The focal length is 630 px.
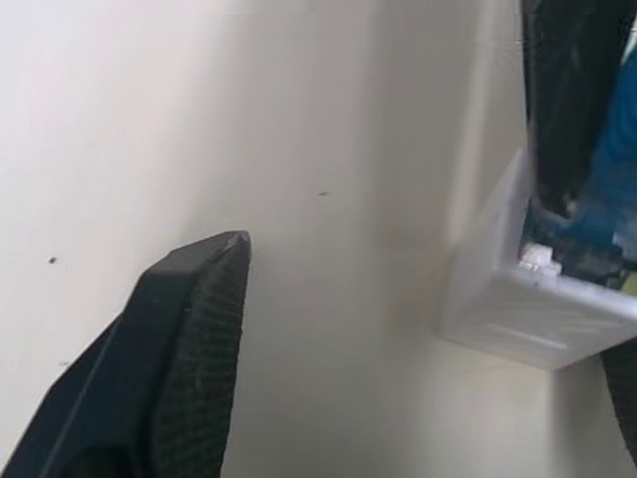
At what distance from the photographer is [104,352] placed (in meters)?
0.07

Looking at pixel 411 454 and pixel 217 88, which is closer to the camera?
pixel 411 454

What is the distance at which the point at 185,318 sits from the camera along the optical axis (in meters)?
0.07

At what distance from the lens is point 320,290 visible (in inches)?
4.25

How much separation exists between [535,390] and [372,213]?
40 millimetres

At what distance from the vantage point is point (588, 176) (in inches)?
2.36

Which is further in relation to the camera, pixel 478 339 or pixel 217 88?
pixel 217 88

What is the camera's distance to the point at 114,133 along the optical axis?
0.12 meters

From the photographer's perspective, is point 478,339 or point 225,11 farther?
point 225,11

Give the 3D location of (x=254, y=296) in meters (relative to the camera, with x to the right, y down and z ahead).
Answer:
(-0.011, 0.010, 0.108)

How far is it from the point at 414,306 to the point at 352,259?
0.044 ft

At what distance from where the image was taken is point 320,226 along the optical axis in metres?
0.11

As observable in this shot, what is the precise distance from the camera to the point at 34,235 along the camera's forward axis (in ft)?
0.38

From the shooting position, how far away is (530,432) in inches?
3.82

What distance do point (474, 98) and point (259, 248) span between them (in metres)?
0.05

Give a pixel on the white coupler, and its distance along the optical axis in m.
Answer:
[554, 291], 0.070 m

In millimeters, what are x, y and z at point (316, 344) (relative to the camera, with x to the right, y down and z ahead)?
(0, 17, 104)
